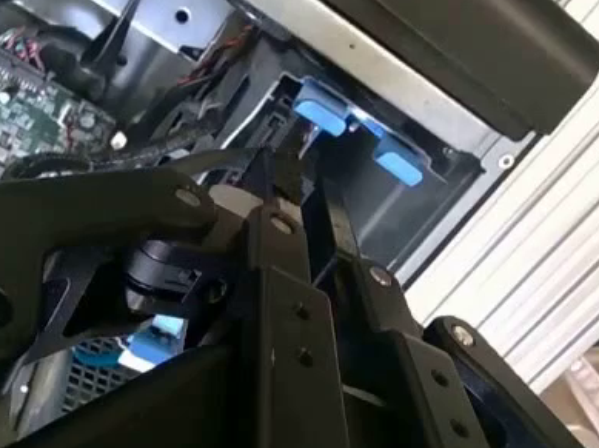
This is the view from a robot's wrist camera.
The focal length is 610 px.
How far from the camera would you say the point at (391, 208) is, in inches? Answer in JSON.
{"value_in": 9.2}
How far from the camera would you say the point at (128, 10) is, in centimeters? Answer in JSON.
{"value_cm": 20.7}
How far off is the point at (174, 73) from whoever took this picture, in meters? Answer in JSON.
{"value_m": 0.315}
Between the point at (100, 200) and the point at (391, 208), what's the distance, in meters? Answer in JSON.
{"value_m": 0.154}
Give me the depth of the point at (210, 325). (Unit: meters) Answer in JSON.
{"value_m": 0.107}
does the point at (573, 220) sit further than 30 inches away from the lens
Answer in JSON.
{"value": false}
